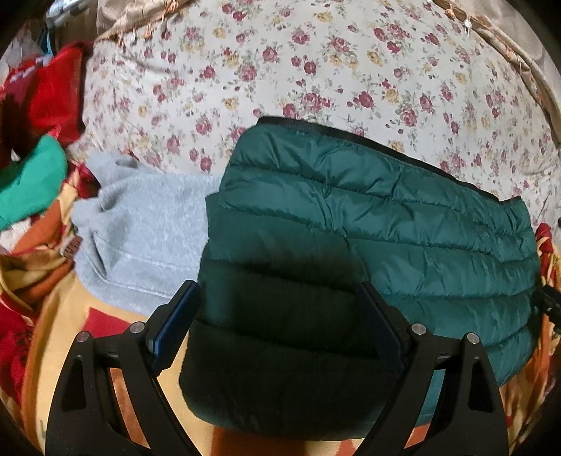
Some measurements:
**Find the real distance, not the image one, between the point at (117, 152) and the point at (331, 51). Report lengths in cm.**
roughly 40.5 centimetres

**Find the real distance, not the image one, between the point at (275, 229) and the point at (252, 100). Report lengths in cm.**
roughly 23.8 centimetres

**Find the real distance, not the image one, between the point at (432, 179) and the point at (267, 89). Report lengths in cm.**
roughly 25.6 centimetres

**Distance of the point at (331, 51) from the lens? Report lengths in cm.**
roughly 23.5 centimetres

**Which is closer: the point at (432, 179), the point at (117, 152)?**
the point at (432, 179)

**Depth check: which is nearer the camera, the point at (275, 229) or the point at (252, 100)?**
the point at (275, 229)

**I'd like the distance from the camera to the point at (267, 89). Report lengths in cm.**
roughly 27.6 centimetres

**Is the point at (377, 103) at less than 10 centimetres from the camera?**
no

